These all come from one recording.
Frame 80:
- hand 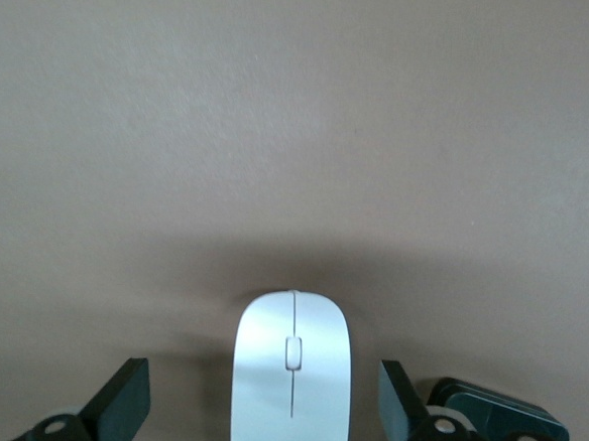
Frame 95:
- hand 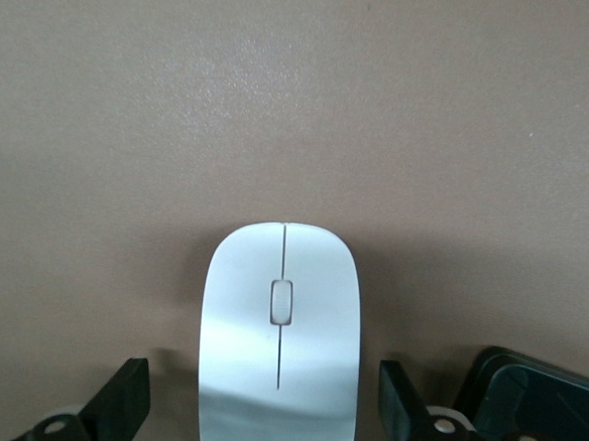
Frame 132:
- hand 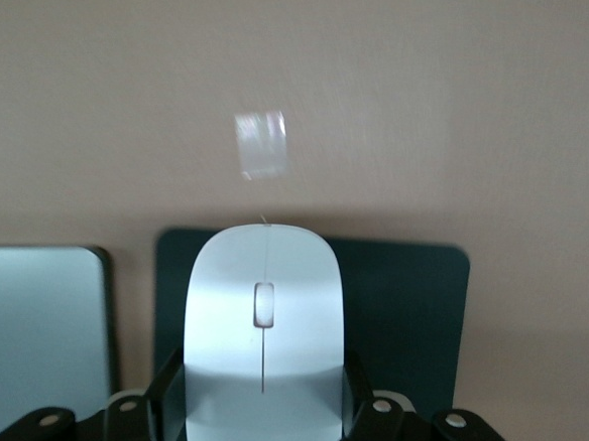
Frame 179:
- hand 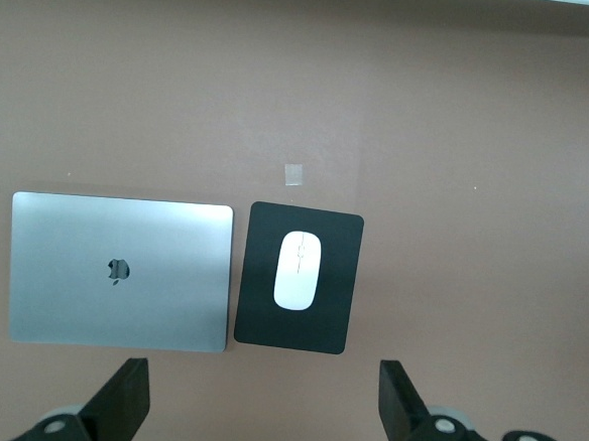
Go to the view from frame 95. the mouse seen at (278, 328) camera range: 141mm.
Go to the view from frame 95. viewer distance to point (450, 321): 165mm.
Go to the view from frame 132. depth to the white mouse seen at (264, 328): 138mm.
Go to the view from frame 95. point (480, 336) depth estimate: 166mm.
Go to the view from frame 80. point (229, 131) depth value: 200mm.
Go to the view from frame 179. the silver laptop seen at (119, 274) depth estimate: 539mm.
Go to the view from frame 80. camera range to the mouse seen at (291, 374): 192mm.
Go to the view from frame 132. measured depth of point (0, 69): 196mm.
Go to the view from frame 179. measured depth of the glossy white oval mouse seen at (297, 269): 564mm.
